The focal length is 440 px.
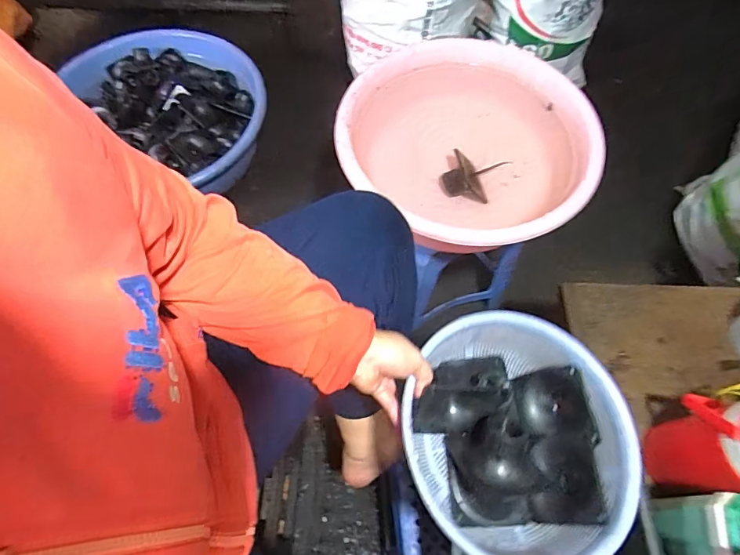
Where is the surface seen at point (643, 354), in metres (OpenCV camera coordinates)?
(0.430, 0.122, 0.690)

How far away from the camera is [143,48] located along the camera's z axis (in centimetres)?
131.7

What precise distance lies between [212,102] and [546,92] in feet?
2.999

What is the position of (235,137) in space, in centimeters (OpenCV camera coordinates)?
(-37.2, -38.7, 121.1)

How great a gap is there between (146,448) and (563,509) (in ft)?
1.503

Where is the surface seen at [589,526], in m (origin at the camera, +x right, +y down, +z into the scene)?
(0.230, 0.260, 0.458)

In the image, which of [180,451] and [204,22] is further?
[204,22]

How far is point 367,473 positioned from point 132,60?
1.327m

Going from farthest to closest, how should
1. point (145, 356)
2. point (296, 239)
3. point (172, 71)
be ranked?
point (172, 71)
point (296, 239)
point (145, 356)

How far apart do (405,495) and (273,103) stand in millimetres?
1819

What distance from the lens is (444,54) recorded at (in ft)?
2.655

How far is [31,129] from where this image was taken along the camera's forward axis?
0.172 m

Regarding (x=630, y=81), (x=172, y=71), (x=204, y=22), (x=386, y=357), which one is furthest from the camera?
(x=204, y=22)

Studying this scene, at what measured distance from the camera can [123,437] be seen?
0.631ft

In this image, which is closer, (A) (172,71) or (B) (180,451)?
(B) (180,451)

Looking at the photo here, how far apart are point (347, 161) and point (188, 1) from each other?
1.509 m

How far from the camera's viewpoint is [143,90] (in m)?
1.320

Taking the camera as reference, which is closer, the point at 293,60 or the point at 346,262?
the point at 346,262

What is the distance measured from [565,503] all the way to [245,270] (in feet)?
1.404

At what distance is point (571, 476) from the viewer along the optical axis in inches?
19.51

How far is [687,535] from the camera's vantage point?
1.592 feet

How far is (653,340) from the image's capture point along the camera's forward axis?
2.302 feet

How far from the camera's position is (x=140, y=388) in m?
0.208
